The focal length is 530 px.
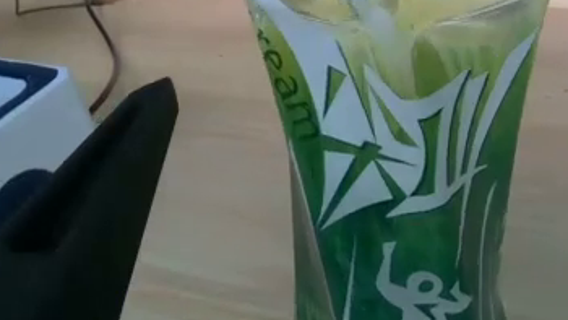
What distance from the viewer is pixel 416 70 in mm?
84

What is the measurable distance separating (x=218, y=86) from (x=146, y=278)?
18.4cm

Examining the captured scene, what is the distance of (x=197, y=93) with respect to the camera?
394 millimetres

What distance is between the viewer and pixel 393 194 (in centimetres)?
10.1

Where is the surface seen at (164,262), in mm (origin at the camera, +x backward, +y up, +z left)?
(-258, -47, 54)

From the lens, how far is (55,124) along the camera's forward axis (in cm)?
27.9

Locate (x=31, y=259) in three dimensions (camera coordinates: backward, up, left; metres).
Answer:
(-0.076, -0.013, 0.033)

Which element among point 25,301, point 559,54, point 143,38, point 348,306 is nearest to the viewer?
point 25,301

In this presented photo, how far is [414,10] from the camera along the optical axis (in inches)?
3.08

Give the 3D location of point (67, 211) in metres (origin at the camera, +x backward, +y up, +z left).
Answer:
(-0.084, -0.008, 0.032)

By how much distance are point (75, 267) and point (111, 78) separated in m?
0.384

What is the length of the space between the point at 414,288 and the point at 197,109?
0.279 m

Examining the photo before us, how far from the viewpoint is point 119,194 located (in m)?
0.090

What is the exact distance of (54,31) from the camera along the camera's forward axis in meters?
0.551

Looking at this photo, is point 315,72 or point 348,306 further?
point 348,306

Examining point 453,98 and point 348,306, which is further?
point 348,306

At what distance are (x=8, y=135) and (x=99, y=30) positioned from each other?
0.301 m

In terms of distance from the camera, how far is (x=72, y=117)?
0.287 meters

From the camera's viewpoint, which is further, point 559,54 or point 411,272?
point 559,54

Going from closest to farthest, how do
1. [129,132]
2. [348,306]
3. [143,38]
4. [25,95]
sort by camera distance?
[129,132] → [348,306] → [25,95] → [143,38]

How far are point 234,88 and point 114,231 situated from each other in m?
0.312

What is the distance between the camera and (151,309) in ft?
0.778

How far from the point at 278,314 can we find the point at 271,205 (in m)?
0.069
